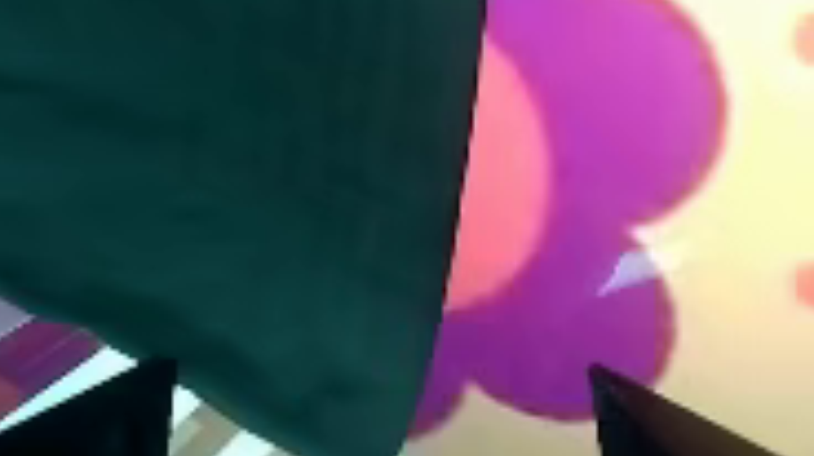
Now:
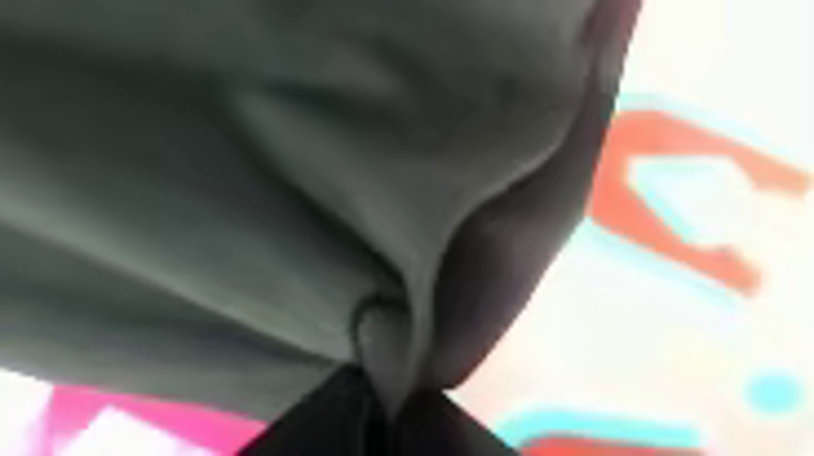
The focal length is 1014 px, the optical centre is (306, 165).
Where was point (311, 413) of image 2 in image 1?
on the gripper
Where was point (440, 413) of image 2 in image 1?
on the gripper
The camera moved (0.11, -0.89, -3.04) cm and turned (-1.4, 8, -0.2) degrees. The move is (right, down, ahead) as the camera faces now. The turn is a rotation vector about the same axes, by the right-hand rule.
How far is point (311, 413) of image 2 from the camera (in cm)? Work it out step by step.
Same point in image 1: it moves with the camera, so can't triangulate
Depth by eye ≈ 13.4 cm
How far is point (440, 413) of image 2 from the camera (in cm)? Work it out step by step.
Same point in image 1: it moves with the camera, so can't triangulate
Depth by eye ≈ 13.6 cm
